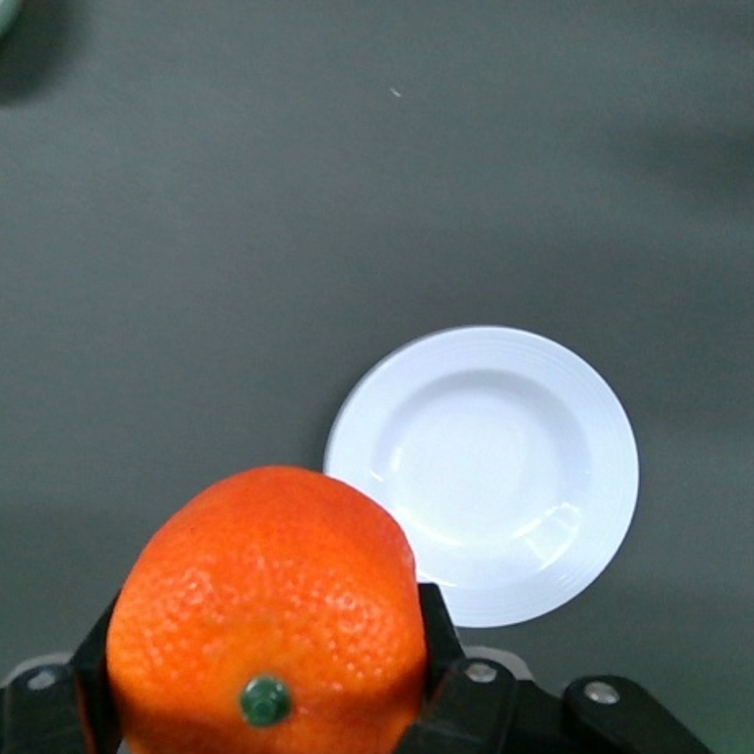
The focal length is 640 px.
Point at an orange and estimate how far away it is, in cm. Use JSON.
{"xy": [267, 643], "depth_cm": 11.2}
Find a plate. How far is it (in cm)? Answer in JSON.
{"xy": [486, 435], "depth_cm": 47.2}
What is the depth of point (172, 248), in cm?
47.4
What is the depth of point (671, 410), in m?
0.47
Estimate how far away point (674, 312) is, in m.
0.46
